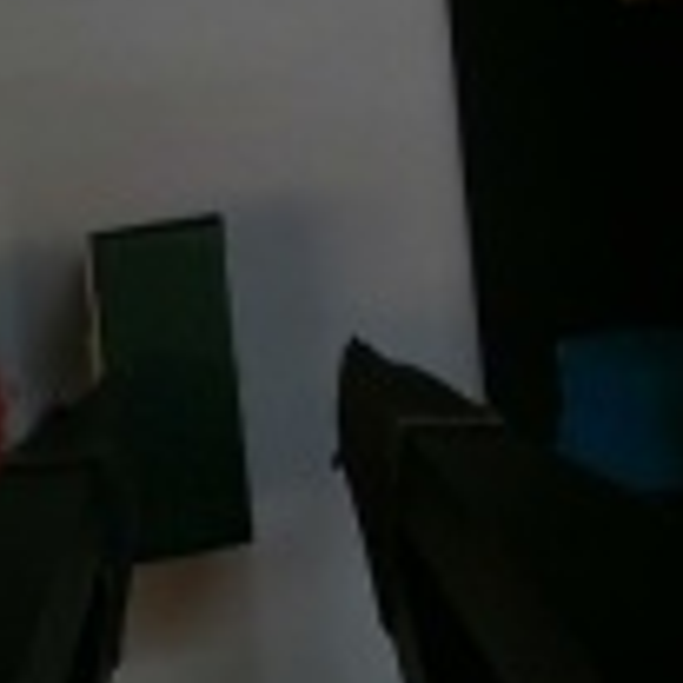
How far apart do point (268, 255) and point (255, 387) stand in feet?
0.06

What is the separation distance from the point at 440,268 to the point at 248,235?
0.114 ft

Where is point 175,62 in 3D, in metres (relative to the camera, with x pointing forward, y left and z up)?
(0.177, 0.029, 0.036)

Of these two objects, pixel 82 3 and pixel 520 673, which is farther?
pixel 82 3

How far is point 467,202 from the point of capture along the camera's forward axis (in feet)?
0.62

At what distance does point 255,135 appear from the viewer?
18.0cm

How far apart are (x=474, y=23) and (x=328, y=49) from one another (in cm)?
2.7

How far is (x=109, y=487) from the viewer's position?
4.73 inches

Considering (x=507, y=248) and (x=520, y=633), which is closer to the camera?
(x=520, y=633)

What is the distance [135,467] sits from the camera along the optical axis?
13.8cm

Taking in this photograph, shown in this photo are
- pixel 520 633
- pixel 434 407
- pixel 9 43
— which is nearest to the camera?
pixel 520 633

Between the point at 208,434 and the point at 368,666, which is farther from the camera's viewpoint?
the point at 368,666

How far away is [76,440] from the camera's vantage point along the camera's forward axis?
115 mm

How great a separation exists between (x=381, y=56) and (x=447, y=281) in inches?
1.27

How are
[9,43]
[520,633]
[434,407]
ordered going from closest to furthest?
[520,633] < [434,407] < [9,43]

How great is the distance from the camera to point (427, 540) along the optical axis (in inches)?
4.48

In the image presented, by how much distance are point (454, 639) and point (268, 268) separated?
0.07 m

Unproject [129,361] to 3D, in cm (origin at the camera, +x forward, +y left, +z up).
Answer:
(14.1, 2.9, -0.2)

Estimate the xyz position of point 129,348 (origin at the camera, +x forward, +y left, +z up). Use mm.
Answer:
(141, 29, -1)

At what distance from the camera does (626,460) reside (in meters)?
0.19

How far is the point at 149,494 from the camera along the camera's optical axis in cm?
14.2

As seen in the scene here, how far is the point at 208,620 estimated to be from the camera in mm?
177

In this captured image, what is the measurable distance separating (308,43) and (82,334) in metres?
0.06
